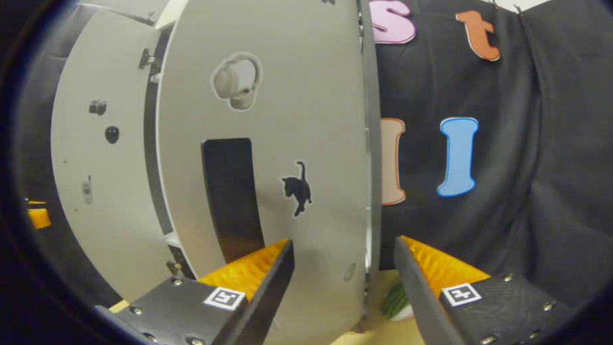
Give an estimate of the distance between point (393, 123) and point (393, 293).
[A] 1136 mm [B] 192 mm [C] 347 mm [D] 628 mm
D
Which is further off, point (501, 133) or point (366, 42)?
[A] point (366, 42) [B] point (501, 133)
B
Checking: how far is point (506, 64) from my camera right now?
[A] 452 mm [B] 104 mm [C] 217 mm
A
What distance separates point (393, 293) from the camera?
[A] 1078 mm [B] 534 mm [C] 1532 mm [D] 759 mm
B
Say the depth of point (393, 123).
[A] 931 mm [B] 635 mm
B
